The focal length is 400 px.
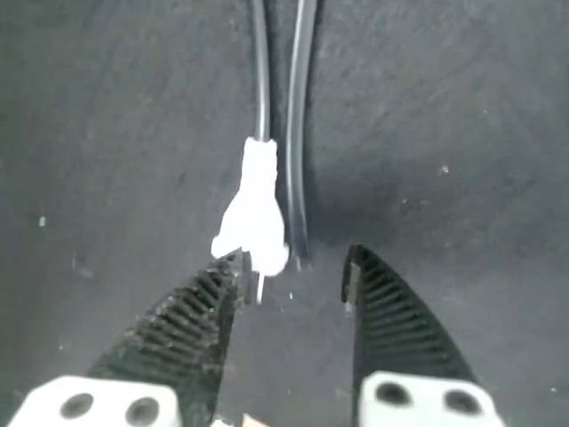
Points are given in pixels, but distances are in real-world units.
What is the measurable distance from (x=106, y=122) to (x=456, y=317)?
0.475ft

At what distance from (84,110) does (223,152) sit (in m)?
0.042

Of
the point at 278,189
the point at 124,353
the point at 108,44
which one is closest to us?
the point at 124,353

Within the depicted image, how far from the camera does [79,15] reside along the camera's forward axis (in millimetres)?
104

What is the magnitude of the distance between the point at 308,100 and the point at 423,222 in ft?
0.190

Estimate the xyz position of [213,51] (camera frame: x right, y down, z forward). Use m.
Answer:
(-0.017, -0.042, 0.108)

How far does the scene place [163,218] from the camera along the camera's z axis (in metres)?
0.139

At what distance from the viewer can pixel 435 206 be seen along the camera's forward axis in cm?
13.2

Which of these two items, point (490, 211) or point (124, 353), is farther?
point (490, 211)

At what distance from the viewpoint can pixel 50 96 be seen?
0.381 feet

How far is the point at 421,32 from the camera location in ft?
0.339

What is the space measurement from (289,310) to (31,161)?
0.105 m

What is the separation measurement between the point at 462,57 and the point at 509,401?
168 millimetres

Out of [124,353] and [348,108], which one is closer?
[124,353]

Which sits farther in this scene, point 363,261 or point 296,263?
point 296,263

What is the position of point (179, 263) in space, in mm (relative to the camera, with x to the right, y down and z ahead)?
(-37, 21, 150)

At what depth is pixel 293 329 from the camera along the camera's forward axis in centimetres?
16.9

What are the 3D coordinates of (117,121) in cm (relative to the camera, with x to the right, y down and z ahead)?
(-4.8, -2.5, 12.0)

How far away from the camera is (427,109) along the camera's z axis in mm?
114

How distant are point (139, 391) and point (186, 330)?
0.066 feet

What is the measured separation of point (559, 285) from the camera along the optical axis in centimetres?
15.0

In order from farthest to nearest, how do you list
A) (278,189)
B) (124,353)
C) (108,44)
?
(278,189), (108,44), (124,353)

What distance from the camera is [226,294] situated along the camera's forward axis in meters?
0.109
